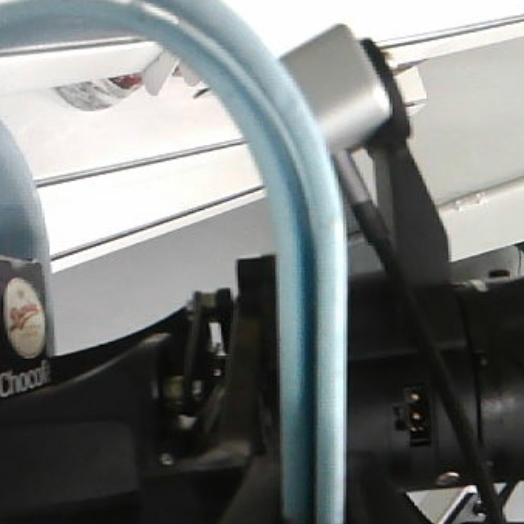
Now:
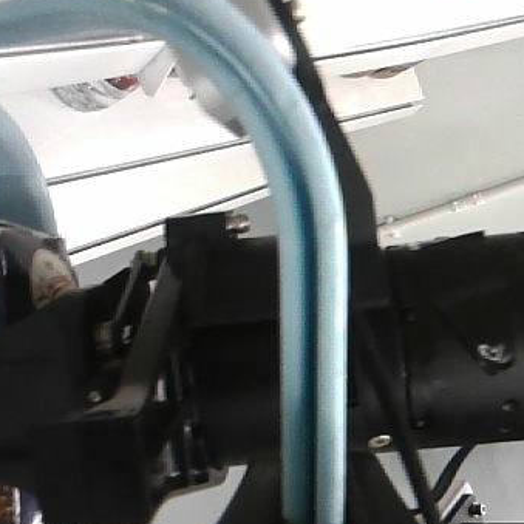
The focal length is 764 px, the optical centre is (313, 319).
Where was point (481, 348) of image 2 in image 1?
moved
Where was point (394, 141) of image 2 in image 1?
hidden
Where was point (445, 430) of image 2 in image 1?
moved
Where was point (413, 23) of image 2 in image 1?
[413, 24]
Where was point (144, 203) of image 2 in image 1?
[143, 203]
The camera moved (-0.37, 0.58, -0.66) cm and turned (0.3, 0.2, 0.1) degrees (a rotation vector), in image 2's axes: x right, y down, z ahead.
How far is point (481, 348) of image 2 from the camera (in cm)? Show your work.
Same point in image 1: it moved, so can't triangulate
Depth ~ 19.9 cm
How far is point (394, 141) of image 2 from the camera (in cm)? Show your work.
Same point in image 1: hidden, so can't triangulate
Depth ~ 131.7 cm
